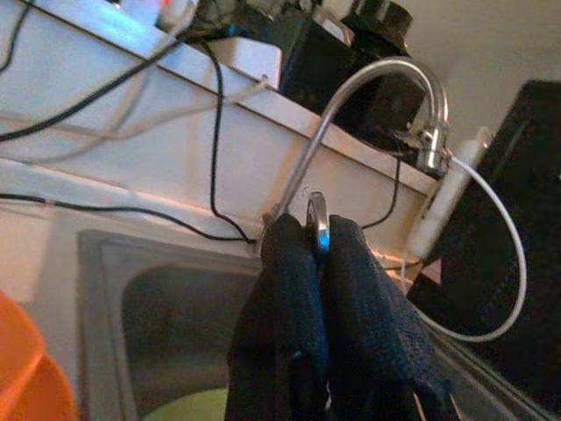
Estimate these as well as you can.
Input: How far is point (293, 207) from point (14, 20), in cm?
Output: 44.4 cm
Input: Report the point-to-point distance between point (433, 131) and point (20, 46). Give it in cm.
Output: Looks like 43.4 cm.
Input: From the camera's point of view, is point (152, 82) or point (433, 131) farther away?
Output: Point (152, 82) lies farther out.
